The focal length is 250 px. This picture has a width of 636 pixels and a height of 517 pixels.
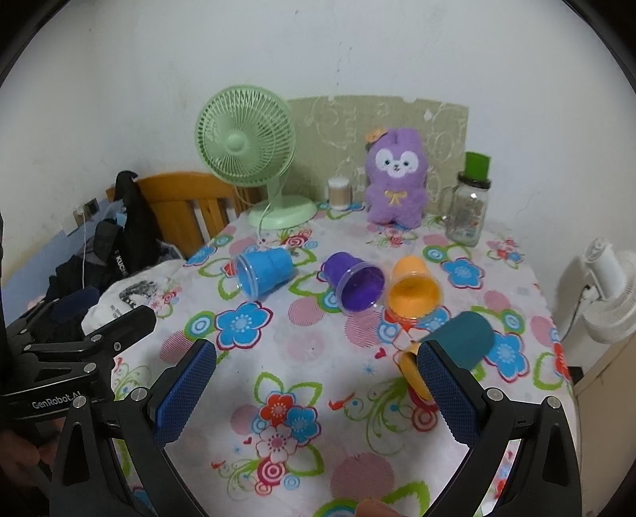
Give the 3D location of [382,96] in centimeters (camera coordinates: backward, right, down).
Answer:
(-43.3, 14.9, -39.8)

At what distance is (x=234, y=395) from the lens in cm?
24.5

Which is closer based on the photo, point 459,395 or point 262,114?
point 459,395

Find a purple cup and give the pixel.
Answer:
(353,283)

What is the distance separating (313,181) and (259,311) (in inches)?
16.41

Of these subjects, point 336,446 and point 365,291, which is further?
point 365,291

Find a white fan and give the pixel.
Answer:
[604,294]

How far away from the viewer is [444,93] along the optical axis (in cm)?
37.6

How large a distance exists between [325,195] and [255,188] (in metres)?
0.219

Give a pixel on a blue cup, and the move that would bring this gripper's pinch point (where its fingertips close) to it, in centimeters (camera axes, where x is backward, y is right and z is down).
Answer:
(265, 274), offset (-21.6, -7.3, -3.4)

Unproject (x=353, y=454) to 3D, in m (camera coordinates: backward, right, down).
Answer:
(-0.184, 0.035, 0.174)

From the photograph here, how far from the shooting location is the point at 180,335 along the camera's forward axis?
318mm

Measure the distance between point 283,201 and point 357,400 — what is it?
1.659ft

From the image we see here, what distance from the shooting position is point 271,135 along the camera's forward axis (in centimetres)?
38.9

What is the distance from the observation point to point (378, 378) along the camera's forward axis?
249mm

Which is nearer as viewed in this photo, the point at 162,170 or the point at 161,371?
the point at 161,371

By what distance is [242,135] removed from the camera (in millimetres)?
381

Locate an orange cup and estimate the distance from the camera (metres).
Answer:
(414, 289), 0.314 metres

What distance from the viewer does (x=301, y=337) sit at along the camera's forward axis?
1.007ft

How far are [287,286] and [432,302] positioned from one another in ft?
0.716

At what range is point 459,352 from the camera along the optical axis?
20.2 centimetres
